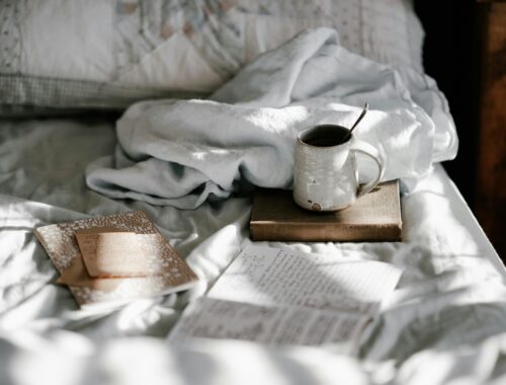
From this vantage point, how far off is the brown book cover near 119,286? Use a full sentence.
From the viewpoint of this photo, the brown book cover near 119,286 is 138 cm away.

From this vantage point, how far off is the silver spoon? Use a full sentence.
From the viewpoint of this photo, the silver spoon is 150 cm away.

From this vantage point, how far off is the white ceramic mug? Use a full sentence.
From the viewpoint of this photo, the white ceramic mug is 147 cm away.

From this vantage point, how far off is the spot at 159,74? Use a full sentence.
From the viewpoint of this photo, the spot at 159,74 is 184 cm away.

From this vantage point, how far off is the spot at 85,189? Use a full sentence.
From the viewpoint of this photo, the spot at 85,189 is 164 cm away.

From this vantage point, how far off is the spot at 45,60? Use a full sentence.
From the viewpoint of this photo, the spot at 45,60 is 182 cm away.

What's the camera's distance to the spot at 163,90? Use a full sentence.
In this image, the depth of the spot at 163,90 is roughly 183 cm.

